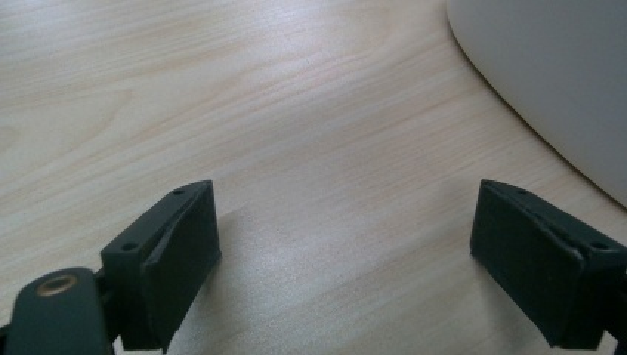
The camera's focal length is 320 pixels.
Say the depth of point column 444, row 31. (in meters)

0.157

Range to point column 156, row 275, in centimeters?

6.1

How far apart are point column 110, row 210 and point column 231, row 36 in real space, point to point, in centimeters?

9.5

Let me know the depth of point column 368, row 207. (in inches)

4.5

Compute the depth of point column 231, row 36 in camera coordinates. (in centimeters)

15.3

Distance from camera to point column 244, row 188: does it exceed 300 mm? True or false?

false

